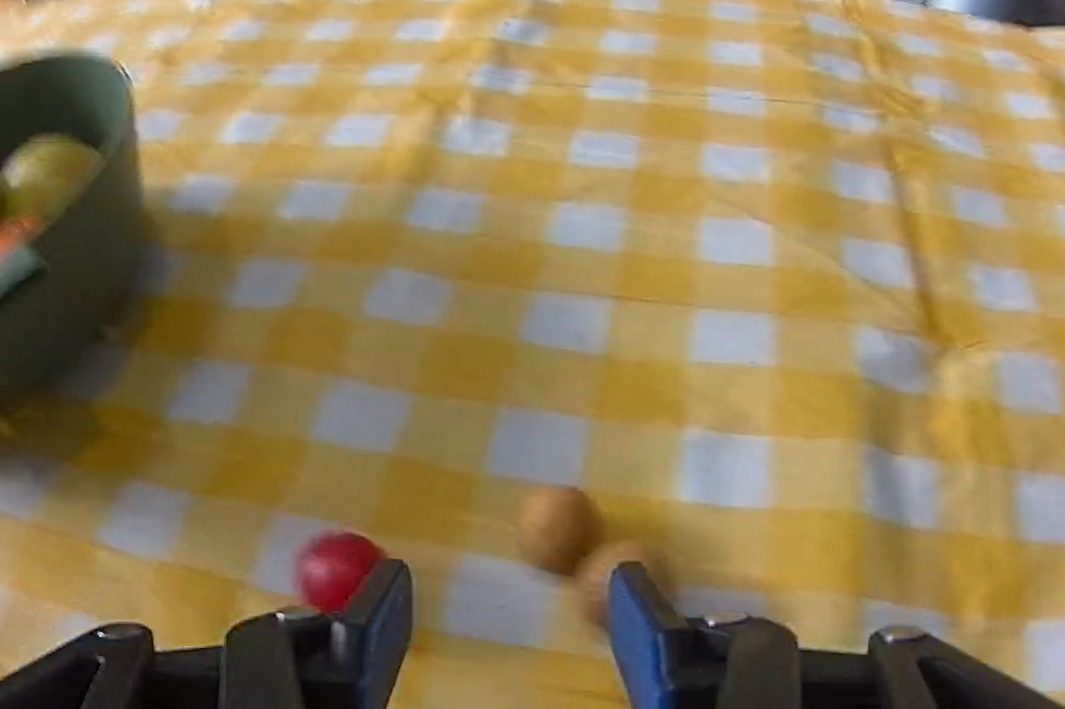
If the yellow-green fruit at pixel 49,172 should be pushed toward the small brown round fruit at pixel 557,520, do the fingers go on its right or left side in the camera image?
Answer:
Left.
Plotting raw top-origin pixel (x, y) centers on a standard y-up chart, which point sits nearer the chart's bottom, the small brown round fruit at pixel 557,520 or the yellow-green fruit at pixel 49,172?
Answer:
The yellow-green fruit.
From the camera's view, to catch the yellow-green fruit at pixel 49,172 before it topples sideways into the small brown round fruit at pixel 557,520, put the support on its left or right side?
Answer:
Right.
